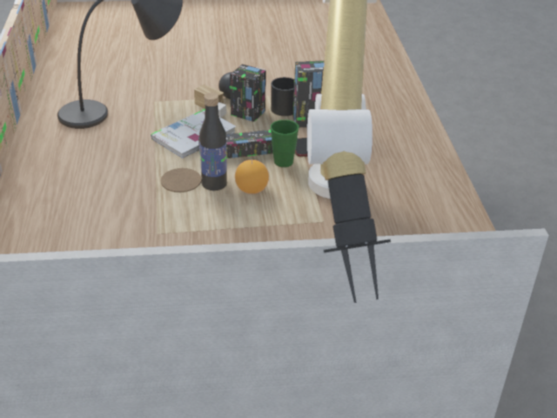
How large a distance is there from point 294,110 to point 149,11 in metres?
0.442

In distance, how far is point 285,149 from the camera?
5.992 ft

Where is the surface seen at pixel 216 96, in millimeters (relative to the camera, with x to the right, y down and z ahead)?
(-134, -242, 1668)

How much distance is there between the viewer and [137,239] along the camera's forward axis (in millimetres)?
1642

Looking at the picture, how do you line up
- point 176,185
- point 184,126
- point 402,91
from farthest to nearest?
point 402,91
point 184,126
point 176,185

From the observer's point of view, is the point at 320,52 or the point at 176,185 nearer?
the point at 176,185

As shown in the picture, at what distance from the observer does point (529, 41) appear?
4215mm

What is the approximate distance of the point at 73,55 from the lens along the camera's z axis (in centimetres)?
231.4

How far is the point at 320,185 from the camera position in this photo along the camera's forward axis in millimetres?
1755

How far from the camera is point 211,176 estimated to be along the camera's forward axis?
1760 millimetres

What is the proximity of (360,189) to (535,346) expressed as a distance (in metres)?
1.410

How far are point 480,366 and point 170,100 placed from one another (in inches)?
41.87

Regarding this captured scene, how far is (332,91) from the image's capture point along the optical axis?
134.4 centimetres

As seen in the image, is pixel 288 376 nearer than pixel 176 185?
Yes

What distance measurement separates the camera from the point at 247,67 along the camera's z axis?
2007 mm

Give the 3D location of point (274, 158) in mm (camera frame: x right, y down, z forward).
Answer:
(-9, -120, 1864)

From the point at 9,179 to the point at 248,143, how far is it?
0.566 meters
